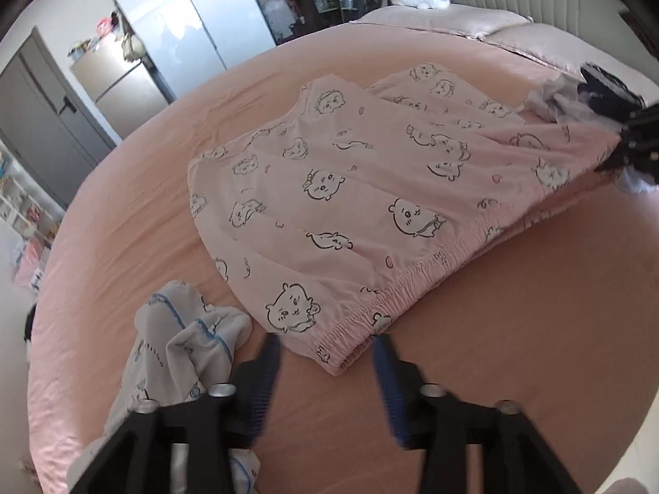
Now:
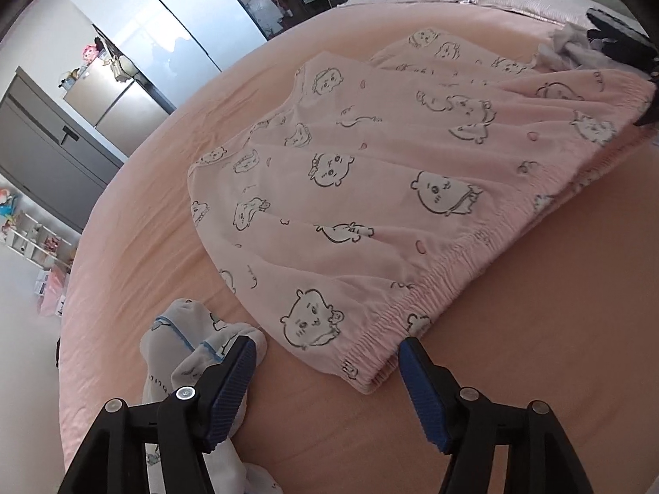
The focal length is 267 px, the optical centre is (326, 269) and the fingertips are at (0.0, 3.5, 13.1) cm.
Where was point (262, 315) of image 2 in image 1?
[249, 302]
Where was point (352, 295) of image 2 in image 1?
[330, 293]
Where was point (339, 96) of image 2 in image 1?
[338, 118]
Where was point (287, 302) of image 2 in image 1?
[274, 293]
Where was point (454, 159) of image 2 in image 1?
[427, 191]
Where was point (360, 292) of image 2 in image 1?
[335, 293]
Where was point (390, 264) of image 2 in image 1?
[363, 273]
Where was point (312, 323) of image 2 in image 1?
[292, 312]
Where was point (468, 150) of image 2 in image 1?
[440, 185]
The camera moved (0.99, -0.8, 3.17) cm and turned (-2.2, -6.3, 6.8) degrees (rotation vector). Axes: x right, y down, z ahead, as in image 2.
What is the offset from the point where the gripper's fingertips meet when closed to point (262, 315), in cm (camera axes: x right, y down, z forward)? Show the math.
Match in image 1: (249, 302)
Lens distortion: small
Corrected for the turn = (249, 302) rotated by (2.2, 6.3, -6.8) degrees = (284, 298)
Disparity in x = 284 − 262 = 22 px
Pixels from centre = 284 − 326 = -42 px
Depth = (focal length × move right − pixels from centre × move ahead) ÷ disparity = (267 × 0.99 − (-42) × 3.17) ÷ 22 = (264.33 − (-133.14)) ÷ 22 = 397.47 ÷ 22 = 18.1 cm
Right of the camera = (x − centre x) × depth ÷ focal length = (262 − 326) × 18.1 ÷ 267 = -4.3 cm
Down from the camera = (y − centre y) × depth ÷ focal length = (315 − 269) × 18.1 ÷ 267 = 3.1 cm
From the fingertips = (right, down, depth) − fingertips = (-4.3, 3.1, 18.1) − (0.0, 3.5, 13.1) = (-4.3, -0.4, 5.0) cm
Between the fingers? no
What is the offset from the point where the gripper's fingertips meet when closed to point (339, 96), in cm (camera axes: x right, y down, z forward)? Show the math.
Match in image 1: (338, 118)
Lens distortion: too large to triangulate
Depth by eye ≈ 24.7 cm
Right of the camera ≈ 1.4 cm
Down from the camera ≈ -19.0 cm
From the fingertips = (right, down, depth) − fingertips = (1.4, -19.0, 24.7) − (0.0, 3.5, 13.1) = (1.4, -22.5, 11.6) cm
Between the fingers? no
